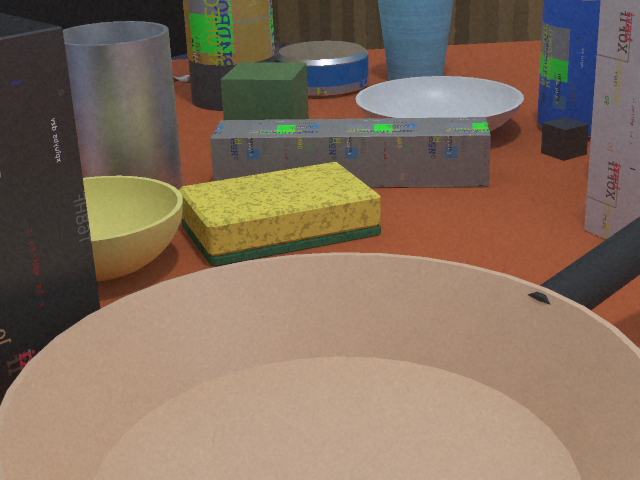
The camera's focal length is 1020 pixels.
The estimated depth of the box at <360, 149> from the camera is 26.7in.
In the real scene, the sponge at <278, 212> and the box at <360, 149> are separated by 4.6in, point to point.
Seen from the camera, the sponge at <278, 212> lies at a depth of 23.0in.
Weighing point <120, 101> against the cube at <265, 91> for camera distance, the nearer is point <120, 101>.
